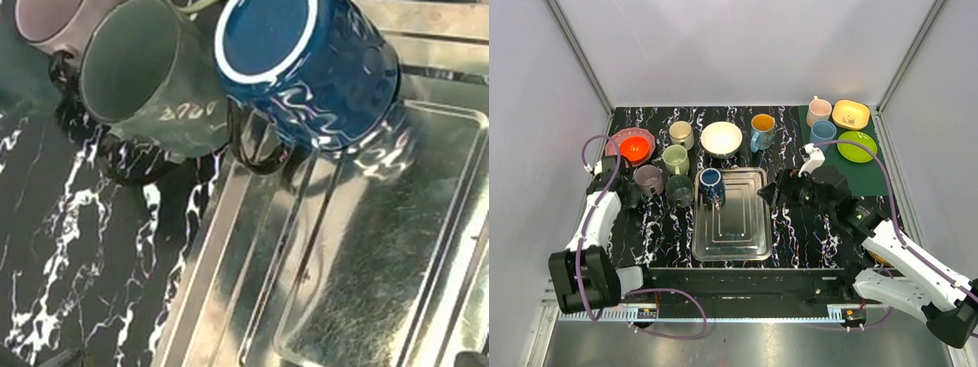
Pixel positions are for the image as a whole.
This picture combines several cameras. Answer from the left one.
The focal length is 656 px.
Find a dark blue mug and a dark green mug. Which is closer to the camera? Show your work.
Dark blue mug: at (314, 57), depth ≈ 35.3 cm
Dark green mug: at (147, 72), depth ≈ 46.2 cm
Compare the depths: 35.3 < 46.2
Closer to the camera: dark blue mug
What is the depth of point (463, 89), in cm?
38.9
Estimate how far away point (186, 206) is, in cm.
49.4
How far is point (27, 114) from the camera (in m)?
0.586
